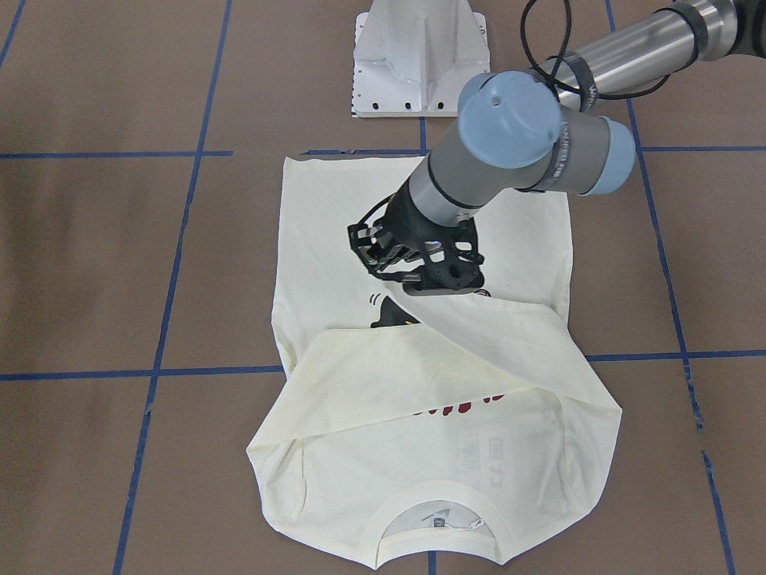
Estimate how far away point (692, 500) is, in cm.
76.3
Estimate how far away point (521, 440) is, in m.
0.788
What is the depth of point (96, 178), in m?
0.943
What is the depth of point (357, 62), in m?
1.062
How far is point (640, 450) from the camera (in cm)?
79.3
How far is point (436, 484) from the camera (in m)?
0.757
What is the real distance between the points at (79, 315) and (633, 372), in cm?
85.2
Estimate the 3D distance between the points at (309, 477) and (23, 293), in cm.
53.9
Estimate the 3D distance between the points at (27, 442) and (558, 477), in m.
0.736
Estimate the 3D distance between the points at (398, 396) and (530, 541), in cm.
26.7
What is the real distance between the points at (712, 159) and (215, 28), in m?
0.995
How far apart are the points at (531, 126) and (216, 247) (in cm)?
65.2
